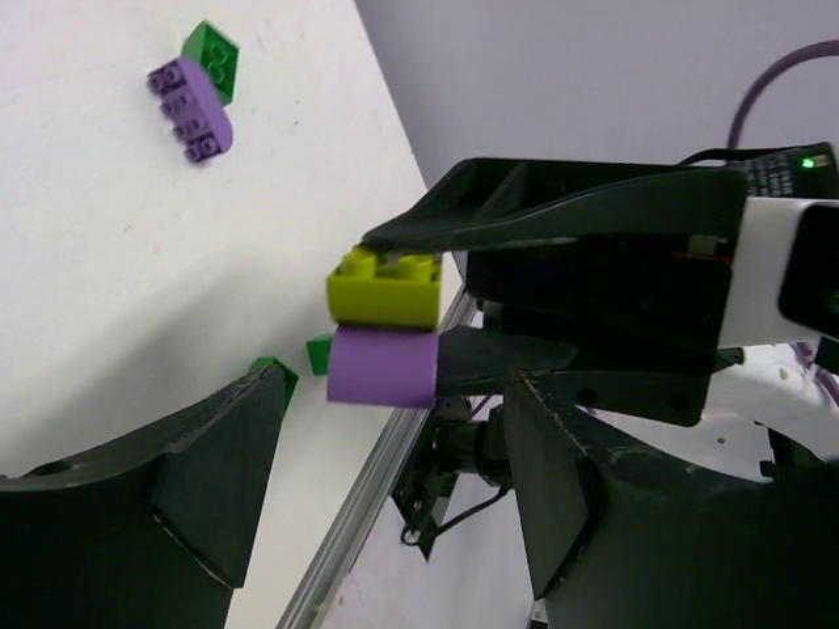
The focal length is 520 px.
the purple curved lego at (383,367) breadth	2.3 cm
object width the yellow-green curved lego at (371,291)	1.9 cm
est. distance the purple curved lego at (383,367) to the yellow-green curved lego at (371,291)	2.3 cm
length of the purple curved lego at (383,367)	3.2 cm
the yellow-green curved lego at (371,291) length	3.3 cm
